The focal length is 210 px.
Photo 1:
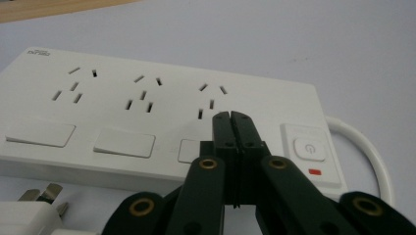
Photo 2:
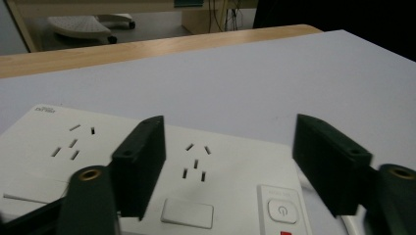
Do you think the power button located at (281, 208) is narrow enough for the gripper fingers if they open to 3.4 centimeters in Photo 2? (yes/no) yes
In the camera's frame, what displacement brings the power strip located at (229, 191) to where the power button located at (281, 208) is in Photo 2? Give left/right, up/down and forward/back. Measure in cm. 3.3 centimeters to the right / 0.9 centimeters down / 0.6 centimeters back
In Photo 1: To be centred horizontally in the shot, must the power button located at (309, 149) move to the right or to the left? left
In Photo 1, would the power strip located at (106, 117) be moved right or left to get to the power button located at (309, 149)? right
